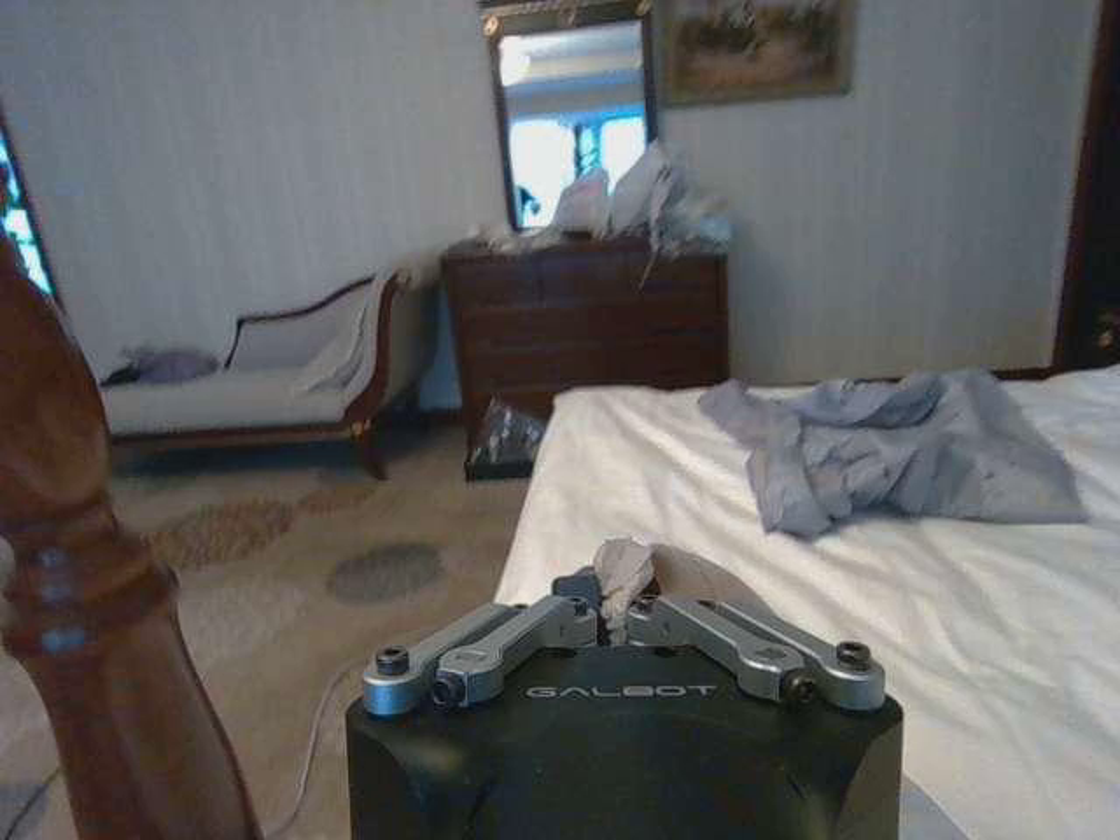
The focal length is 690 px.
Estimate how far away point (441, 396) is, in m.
3.54
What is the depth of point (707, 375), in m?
2.90
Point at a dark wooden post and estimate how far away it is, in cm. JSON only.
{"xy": [149, 769], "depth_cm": 42.1}
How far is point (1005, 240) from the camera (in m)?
3.11
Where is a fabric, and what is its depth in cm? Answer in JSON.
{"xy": [935, 445], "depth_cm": 86.8}
